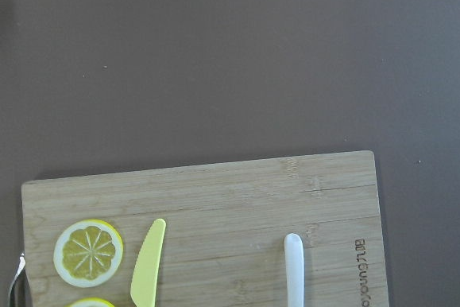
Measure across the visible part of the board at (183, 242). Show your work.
Real size ~ 32.7 cm
Endpoints: (26, 254), (381, 228)
Apparent size = sqrt((381 - 26)**2 + (254 - 228)**2) = 356 px
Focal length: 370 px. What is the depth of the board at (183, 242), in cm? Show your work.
Depth = focal length * real size / apparent size = 370 * 32.7 / 356 = 34.0 cm
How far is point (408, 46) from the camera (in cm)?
39.6
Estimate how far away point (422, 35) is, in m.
0.40
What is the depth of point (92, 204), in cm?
33.3
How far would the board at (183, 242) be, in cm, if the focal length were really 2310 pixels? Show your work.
Depth = focal length * real size / apparent size = 2310 * 32.7 / 356 = 212.2 cm
